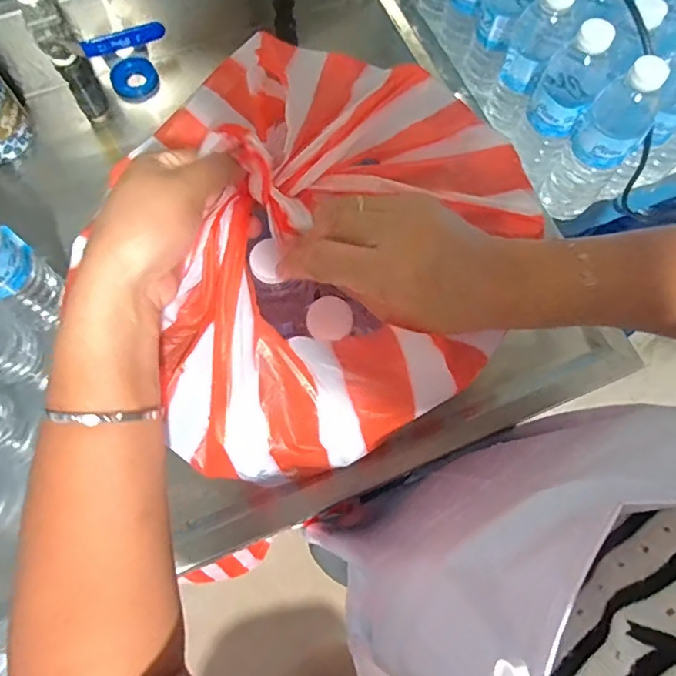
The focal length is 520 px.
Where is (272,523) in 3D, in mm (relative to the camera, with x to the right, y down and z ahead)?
(-65, 185, 521)

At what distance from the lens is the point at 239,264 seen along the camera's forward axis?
31.2 centimetres

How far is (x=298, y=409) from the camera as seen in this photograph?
0.323 metres

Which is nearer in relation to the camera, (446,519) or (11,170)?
(446,519)

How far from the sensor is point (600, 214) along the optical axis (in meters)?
0.731

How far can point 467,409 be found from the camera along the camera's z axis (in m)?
0.544

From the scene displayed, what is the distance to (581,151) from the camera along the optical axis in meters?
0.549

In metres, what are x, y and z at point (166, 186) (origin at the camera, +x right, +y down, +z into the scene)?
(-0.088, -0.077, 0.267)

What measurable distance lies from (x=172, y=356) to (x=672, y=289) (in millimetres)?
309

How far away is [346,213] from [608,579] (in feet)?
0.677

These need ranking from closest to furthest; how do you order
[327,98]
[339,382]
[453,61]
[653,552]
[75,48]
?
[653,552]
[339,382]
[327,98]
[75,48]
[453,61]

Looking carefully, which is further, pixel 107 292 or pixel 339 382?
pixel 339 382

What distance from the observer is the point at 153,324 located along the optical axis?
283 millimetres

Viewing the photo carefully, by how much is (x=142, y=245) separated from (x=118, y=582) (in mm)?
161

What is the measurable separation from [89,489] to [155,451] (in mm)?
37

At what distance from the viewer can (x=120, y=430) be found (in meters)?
0.256

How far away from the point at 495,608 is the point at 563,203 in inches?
22.57

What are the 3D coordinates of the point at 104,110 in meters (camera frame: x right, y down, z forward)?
(-0.280, -0.272, 0.625)

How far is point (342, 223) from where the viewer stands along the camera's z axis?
271mm

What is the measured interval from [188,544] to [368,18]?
698mm

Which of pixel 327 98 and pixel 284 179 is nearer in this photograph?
pixel 284 179

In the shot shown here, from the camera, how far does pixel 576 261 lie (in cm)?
29.7

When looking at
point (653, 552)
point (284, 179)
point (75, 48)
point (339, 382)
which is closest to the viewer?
point (653, 552)
